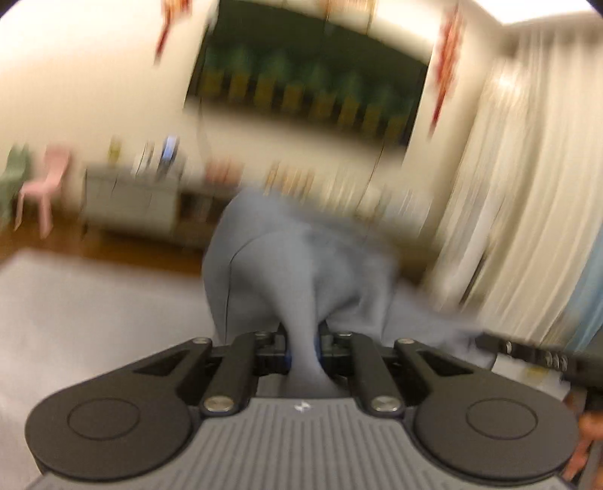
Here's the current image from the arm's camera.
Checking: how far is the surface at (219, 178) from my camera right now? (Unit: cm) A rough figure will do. Roughly 172 centimetres
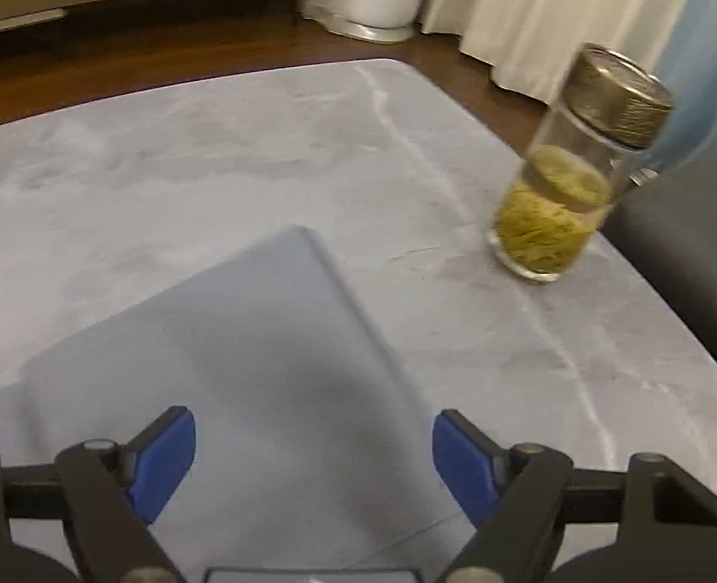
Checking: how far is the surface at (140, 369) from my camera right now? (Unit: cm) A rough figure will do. Roughly 25 centimetres
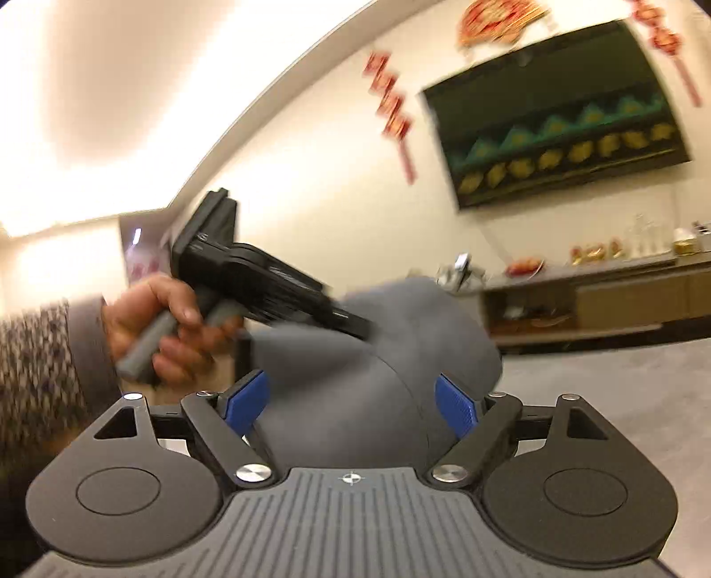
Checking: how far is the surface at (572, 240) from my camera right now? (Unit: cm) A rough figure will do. Roughly 151 centimetres
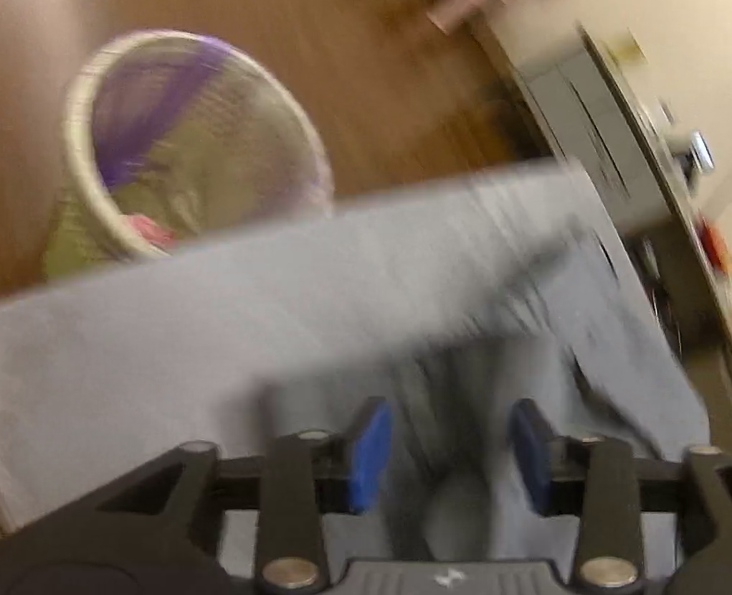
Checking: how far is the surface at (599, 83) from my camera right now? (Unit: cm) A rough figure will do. Roughly 153 centimetres
